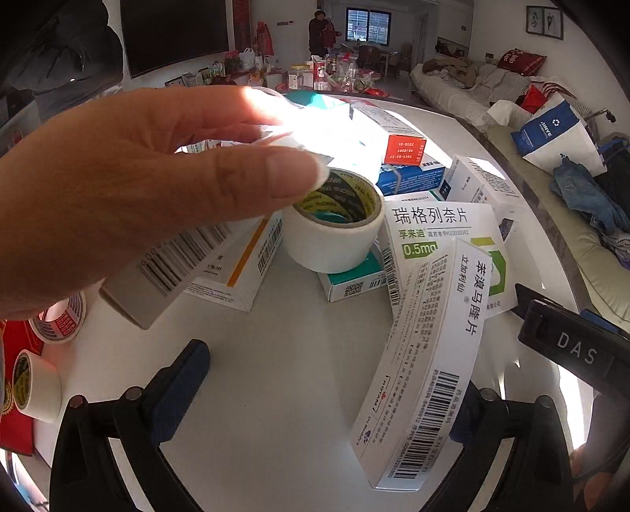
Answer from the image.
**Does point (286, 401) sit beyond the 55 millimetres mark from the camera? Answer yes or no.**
yes

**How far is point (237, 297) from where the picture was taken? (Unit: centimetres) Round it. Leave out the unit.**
11

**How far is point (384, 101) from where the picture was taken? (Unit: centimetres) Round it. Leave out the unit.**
39

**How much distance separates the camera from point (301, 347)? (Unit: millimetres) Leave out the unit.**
116

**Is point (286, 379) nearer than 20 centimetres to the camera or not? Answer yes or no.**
yes

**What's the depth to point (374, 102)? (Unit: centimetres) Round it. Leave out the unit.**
38

